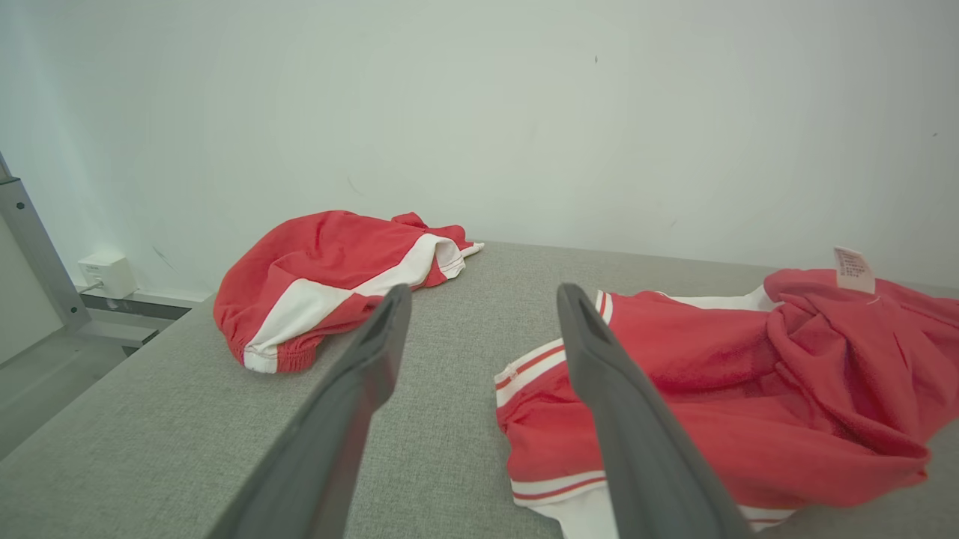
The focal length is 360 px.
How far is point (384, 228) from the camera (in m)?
0.394
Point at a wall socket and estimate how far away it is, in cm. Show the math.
Location: (109, 274)
Endpoints: (98, 252), (118, 298)
Size in the image = √((118 - 98)² + (298 - 252)²) = 50 px
True size ≈ 10.9 cm
Distance = focal length · true size / size in the image = 360 · 10.9 / 50 = 78.5 cm
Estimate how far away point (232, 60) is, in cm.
59.1
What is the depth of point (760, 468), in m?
0.160
